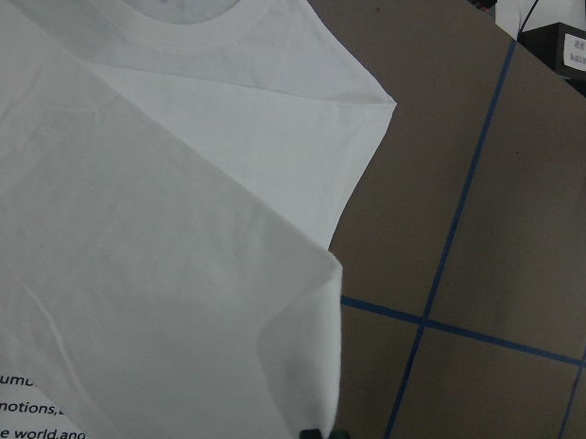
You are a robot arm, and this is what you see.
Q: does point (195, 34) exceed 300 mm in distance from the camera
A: yes
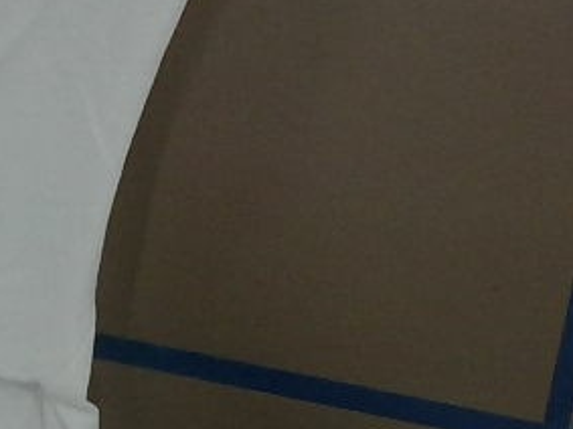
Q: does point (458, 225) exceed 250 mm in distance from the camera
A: yes
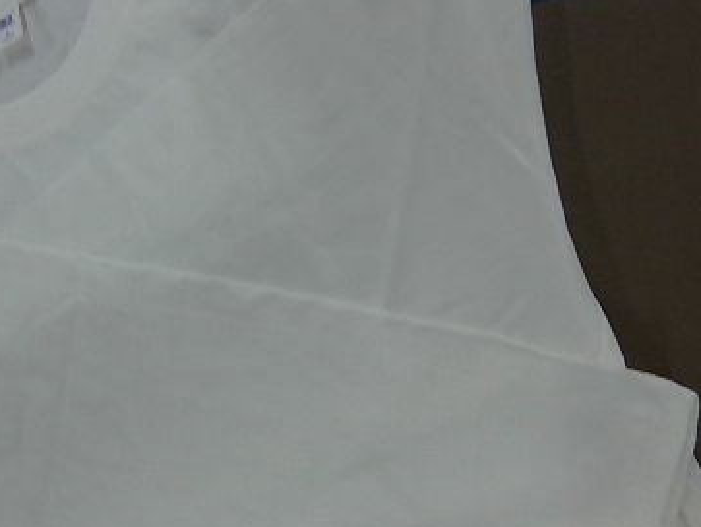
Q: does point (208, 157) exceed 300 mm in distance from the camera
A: yes
